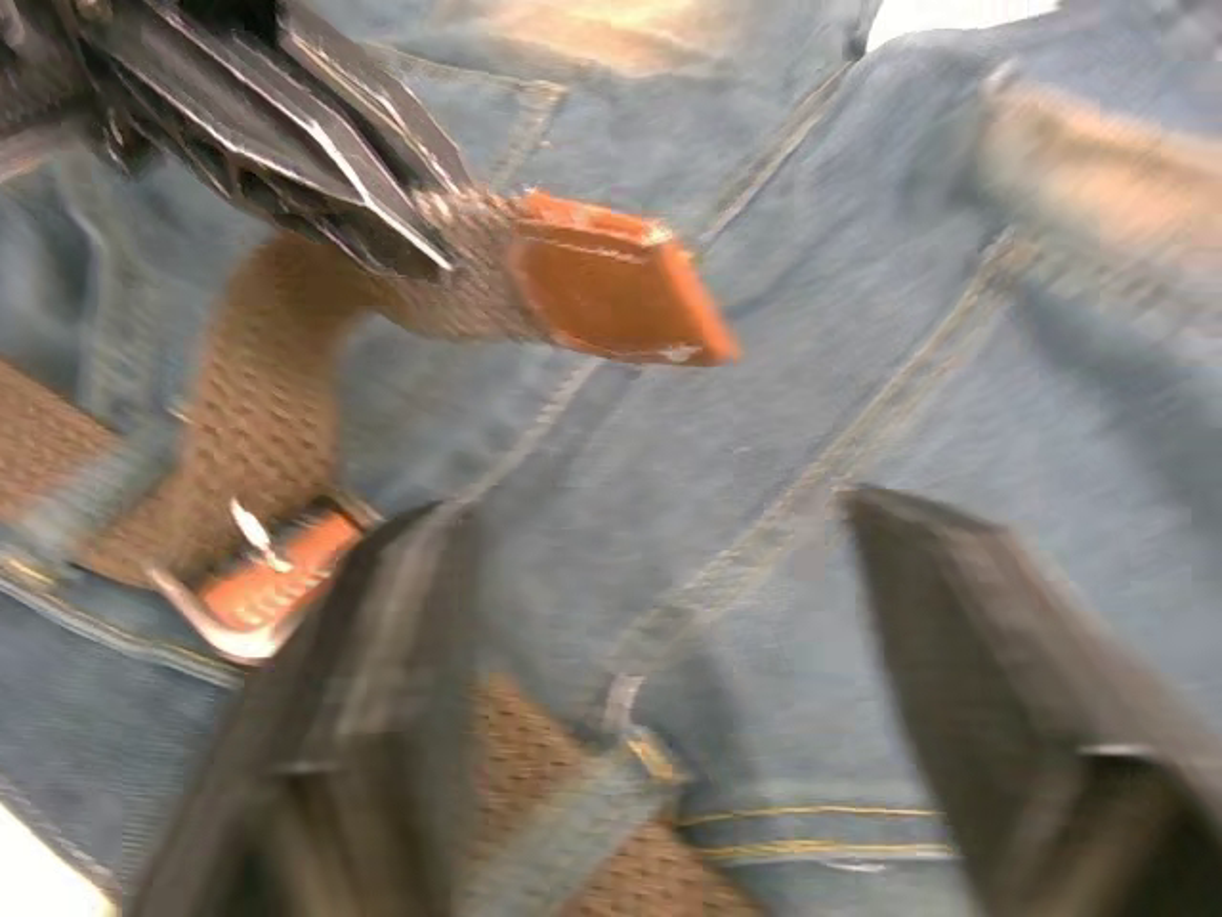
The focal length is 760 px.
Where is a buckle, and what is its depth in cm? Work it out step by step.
Location: (249, 606)
Opposite edges: (193, 627), (333, 495)
Apparent size = √((333 − 193)² + (627 − 495)²) = 192 px
Physical size ≈ 4.0 cm
Depth = focal length × physical size / apparent size = 760 × 4.0 / 192 = 15.8 cm
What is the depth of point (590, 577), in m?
0.187
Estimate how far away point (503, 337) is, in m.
0.142
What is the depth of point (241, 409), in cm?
16.4
